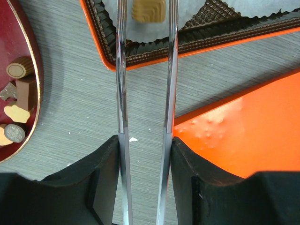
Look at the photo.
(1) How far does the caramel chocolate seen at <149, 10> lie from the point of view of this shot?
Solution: It's roughly 16.7 cm from the lens.
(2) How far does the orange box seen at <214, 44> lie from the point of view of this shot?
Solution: It's roughly 15.1 cm from the lens.
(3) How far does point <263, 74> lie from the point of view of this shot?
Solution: It's roughly 21.5 cm from the lens.
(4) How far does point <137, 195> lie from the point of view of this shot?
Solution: It's roughly 31.7 cm from the lens.
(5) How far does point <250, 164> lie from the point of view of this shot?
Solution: It's roughly 27.4 cm from the lens.
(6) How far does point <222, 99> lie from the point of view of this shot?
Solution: It's roughly 22.8 cm from the lens.
